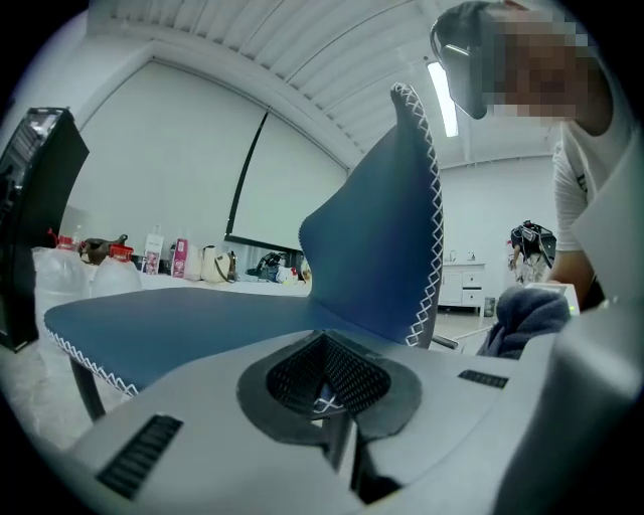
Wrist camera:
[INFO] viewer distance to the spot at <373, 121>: 192 centimetres
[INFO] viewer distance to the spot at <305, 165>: 201 centimetres
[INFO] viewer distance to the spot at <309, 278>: 185 centimetres
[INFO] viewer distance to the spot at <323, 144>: 224 centimetres
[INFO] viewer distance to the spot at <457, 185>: 228 centimetres
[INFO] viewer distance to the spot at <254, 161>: 146 centimetres
